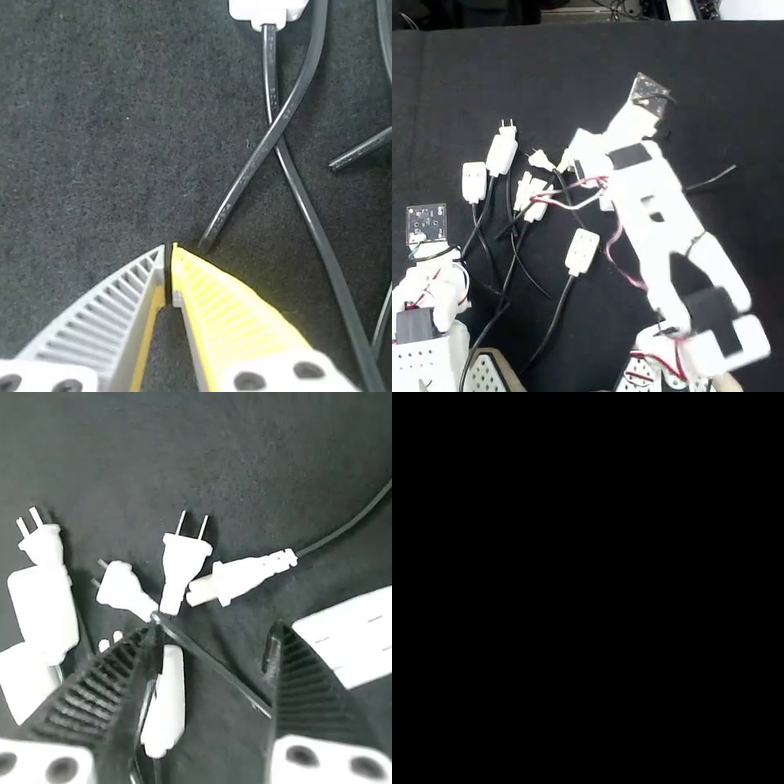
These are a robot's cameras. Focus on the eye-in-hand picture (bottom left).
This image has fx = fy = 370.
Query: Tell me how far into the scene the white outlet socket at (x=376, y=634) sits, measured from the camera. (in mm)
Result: 142 millimeters.
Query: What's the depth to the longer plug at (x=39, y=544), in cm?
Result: 21.8 centimeters.
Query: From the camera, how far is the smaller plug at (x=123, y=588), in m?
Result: 0.193 meters.
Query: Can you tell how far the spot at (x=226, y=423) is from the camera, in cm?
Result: 17.3 centimeters.
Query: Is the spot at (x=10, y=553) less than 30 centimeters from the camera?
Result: Yes.
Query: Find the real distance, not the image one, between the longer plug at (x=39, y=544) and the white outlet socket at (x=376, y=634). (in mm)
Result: 183 millimeters.
